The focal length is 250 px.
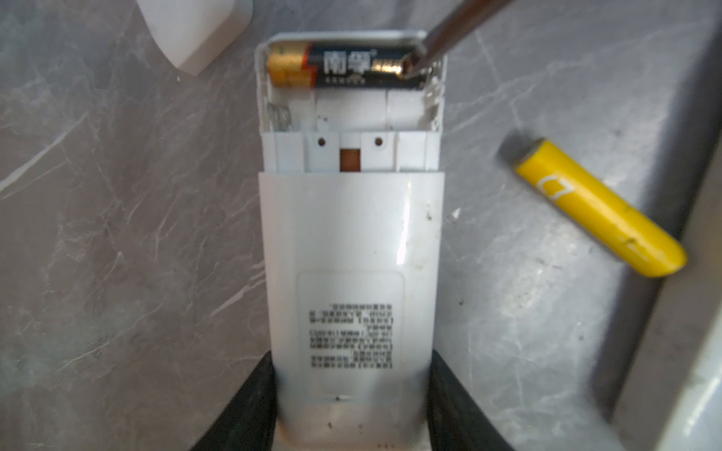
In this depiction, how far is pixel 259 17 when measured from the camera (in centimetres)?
9.1

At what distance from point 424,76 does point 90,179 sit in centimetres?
17.8

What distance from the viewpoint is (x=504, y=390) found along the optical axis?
89 millimetres

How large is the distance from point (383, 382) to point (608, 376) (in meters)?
0.070

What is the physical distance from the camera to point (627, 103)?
6.5cm

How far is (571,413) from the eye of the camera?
8.4 cm

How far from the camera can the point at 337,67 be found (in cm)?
6.6

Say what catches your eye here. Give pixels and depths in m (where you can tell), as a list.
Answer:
- black-and-gold cylindrical battery [352,66]: 0.066 m
- glossy white plastic remote control [352,234]
- smooth yellow cylindrical battery [598,207]: 0.064 m

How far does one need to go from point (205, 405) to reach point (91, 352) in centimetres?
10.2

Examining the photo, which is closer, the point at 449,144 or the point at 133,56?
the point at 449,144

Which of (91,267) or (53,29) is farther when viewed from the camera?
(91,267)

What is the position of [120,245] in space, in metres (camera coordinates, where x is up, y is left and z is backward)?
(-0.013, 0.130, -0.141)

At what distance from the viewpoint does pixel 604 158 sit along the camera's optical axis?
6.8 cm

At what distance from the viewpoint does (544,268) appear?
0.078m

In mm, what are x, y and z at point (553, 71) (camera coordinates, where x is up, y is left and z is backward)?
(38, -54, -68)

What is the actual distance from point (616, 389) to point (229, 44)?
0.172 m

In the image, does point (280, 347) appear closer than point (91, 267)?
Yes

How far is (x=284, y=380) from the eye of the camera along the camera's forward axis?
0.262 feet
